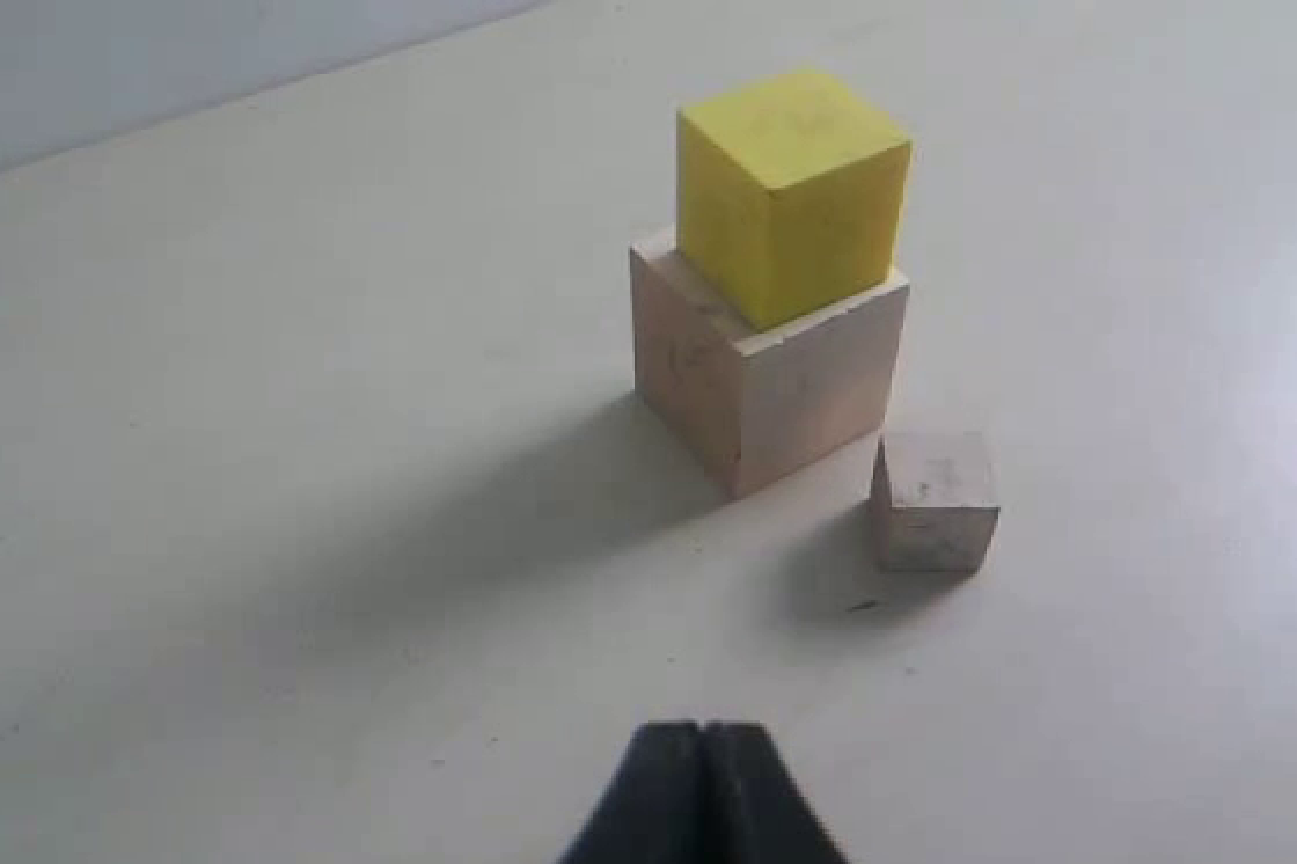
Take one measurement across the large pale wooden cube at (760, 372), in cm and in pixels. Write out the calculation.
Physical span: about 10.9 cm
Edge pixels: (636, 350), (889, 396)
Apparent span = sqrt((889 - 636)^2 + (396 - 350)^2) = 257 px
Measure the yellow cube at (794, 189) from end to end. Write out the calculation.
Physical span: about 8.7 cm
Edge pixels: (794, 72), (794, 316)
Apparent span = 316 - 72 = 244 px
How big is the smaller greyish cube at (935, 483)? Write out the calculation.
Physical span: about 5.2 cm
Edge pixels: (933, 570), (937, 435)
Apparent span = sqrt((937 - 933)^2 + (570 - 435)^2) = 135 px
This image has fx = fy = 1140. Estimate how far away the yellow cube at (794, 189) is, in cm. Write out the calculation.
Depth = focal length * physical span / apparent span = 1140 * 8.7 / 244 = 40.6 cm
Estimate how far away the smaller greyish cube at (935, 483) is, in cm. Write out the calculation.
Depth = focal length * physical span / apparent span = 1140 * 5.2 / 135 = 43.9 cm
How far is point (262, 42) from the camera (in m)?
0.652
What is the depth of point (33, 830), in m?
0.374
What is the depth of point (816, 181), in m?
0.380
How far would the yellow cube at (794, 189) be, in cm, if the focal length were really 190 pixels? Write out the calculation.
Depth = focal length * physical span / apparent span = 190 * 8.7 / 244 = 6.8 cm
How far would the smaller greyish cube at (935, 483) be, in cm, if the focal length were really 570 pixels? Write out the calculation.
Depth = focal length * physical span / apparent span = 570 * 5.2 / 135 = 22.0 cm
